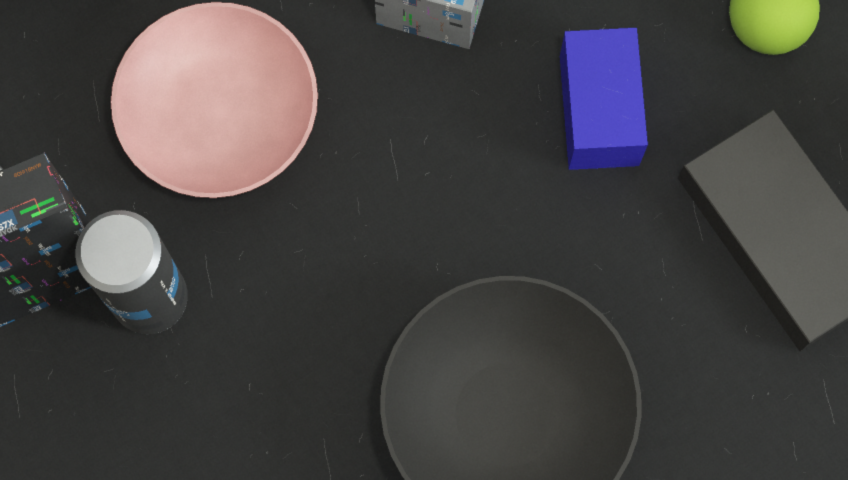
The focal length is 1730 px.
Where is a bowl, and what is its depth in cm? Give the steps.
Pixel: (214, 99)
Endpoints: (142, 171), (285, 28)
Apparent size = sqrt((285 - 142)^2 + (171 - 28)^2) = 202 px
Real size ≈ 14.2 cm
Depth = focal length * real size / apparent size = 1730 * 14.2 / 202 = 121.6 cm
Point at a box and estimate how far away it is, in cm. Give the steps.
Pixel: (777, 224)
Endpoints: (738, 262), (835, 194)
Apparent size = sqrt((835 - 738)^2 + (262 - 194)^2) = 118 px
Real size ≈ 8.1 cm
Depth = focal length * real size / apparent size = 1730 * 8.1 / 118 = 118.8 cm
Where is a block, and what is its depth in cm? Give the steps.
Pixel: (603, 98)
Endpoints: (598, 30), (608, 167)
Apparent size = sqrt((608 - 598)^2 + (167 - 30)^2) = 137 px
Real size ≈ 9.5 cm
Depth = focal length * real size / apparent size = 1730 * 9.5 / 137 = 120.0 cm
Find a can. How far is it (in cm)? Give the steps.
Pixel: (132, 271)
Endpoints: (97, 293), (167, 251)
Apparent size = sqrt((167 - 97)^2 + (293 - 251)^2) = 82 px
Real size ≈ 5.0 cm
Depth = focal length * real size / apparent size = 1730 * 5.0 / 82 = 105.5 cm
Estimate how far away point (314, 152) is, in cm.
122.8
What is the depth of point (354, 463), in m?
1.17
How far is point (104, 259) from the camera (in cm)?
106.9
